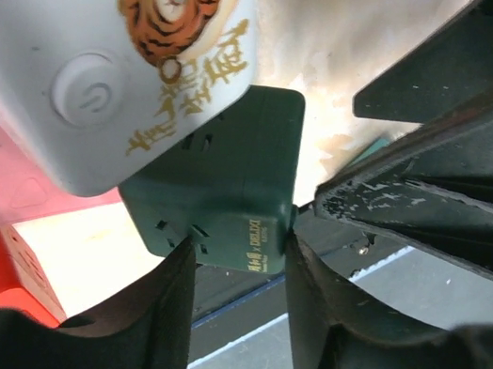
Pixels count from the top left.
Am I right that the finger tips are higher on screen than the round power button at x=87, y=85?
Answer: No
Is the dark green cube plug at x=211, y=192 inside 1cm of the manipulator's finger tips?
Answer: No
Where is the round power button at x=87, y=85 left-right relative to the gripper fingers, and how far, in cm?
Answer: 2.6 left
